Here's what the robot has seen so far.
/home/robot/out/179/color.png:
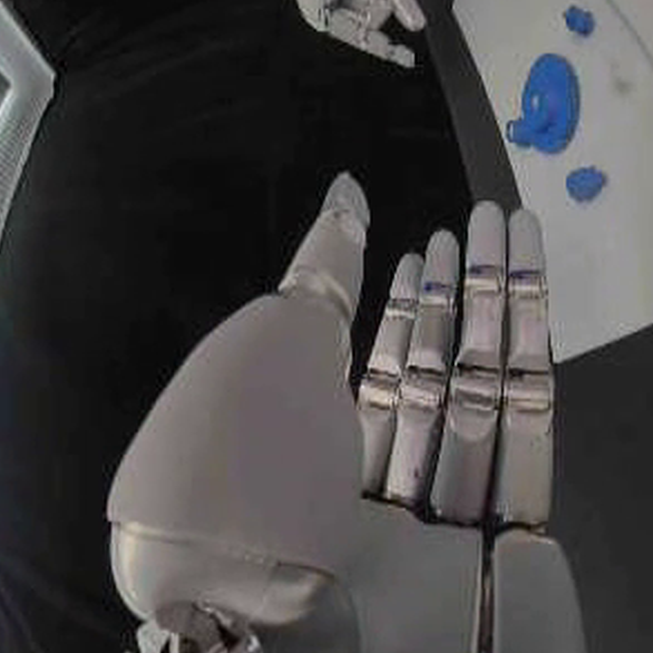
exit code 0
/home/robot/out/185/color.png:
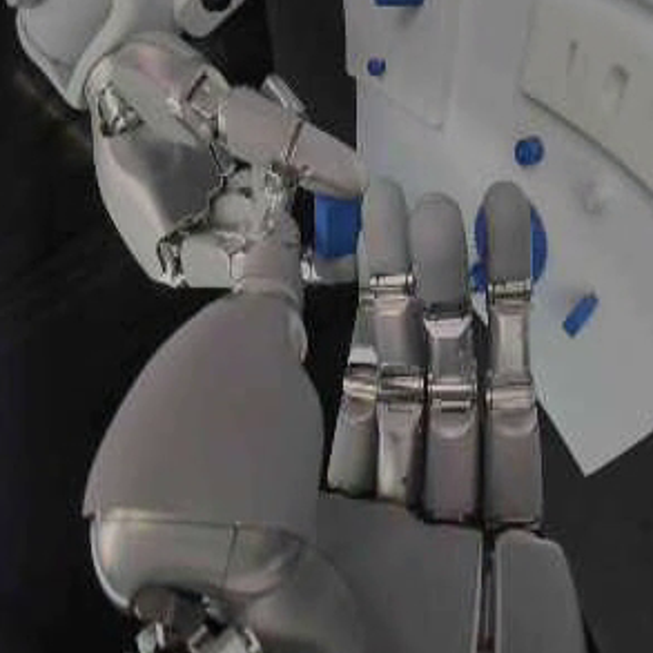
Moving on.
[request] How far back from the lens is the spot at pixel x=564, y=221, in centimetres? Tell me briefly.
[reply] Estimated at 14.2 cm.
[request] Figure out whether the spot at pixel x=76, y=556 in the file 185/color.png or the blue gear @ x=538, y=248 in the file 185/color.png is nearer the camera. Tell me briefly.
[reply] Looks like the blue gear @ x=538, y=248 in the file 185/color.png.
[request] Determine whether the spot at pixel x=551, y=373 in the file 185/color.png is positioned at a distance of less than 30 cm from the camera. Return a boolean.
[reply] True
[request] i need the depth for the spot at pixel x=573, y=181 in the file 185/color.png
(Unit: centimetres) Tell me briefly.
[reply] Looks like 12.8 cm.
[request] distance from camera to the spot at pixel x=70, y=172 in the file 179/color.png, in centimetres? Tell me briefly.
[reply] About 92.9 cm from the camera.
